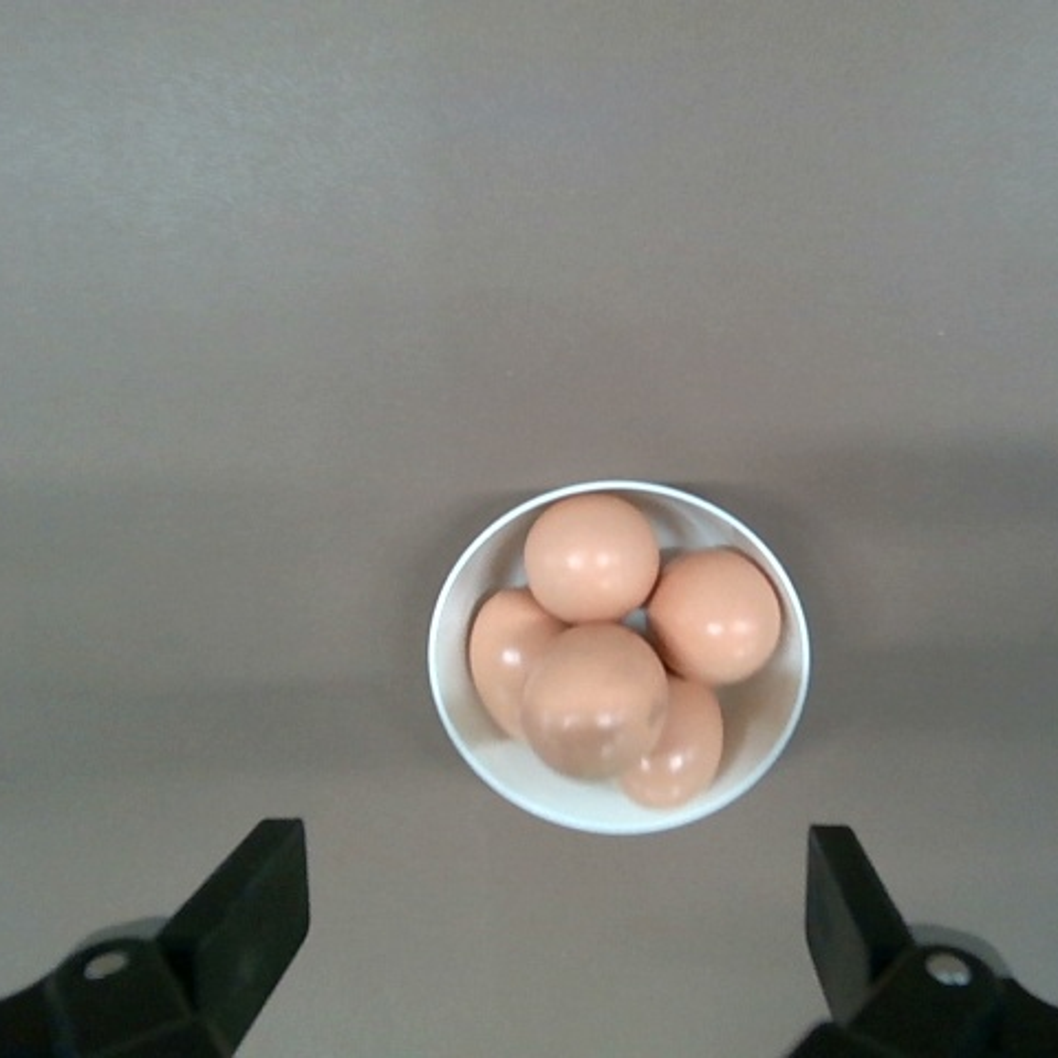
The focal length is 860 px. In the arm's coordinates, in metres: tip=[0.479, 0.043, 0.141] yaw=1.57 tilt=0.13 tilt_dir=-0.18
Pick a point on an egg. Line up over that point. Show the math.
Egg: at (598, 684)
Going straight down, the gripper lands at: (583, 688)
Error right in the picture ≈ 0.004 m
Error up in the picture ≈ 0.000 m
Picture right, in the arm's axes = (cos(yaw), sin(yaw)) = (cos(1.57), sin(1.57)) = (0.001, 1.000)
Picture up, in the arm's axes = (-sin(yaw), cos(yaw)) = (-1.000, 0.001)
Move = error right * picture right + error up * picture up = 0.004 * (0.001, 1.000) + 0.000 * (-1.000, 0.001) = (0.000, 0.004) m
New position = tip + move = (0.479, 0.043) + (0.000, 0.004) = (0.479, 0.047) m
Distance to move = sqrt(0.000^2 + 0.004^2) = 0.004 m
Lined up already (within 0.02 m)? 0.004 < 0.02, so yes
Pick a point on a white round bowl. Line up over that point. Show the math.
White round bowl: at (763, 704)
Going straight down, the gripper lands at: (583, 688)
Error right in the picture ≈ 0.056 m
Error up in the picture ≈ -0.027 m
Picture right, in the arm's axes = (cos(yaw), sin(yaw)) = (cos(1.57), sin(1.57)) = (0.001, 1.000)
Picture up, in the arm's axes = (-sin(yaw), cos(yaw)) = (-1.000, 0.001)
Move = error right * picture right + error up * picture up = 0.056 * (0.001, 1.000) + (-0.027) * (-1.000, 0.001) = (0.027, 0.056) m
New position = tip + move = (0.479, 0.043) + (0.027, 0.056) = (0.506, 0.099) m
Distance to move = sqrt(0.027^2 + 0.056^2) = 0.062 m
Lined up already (within 0.02 m)? 0.062 >= 0.02, so no
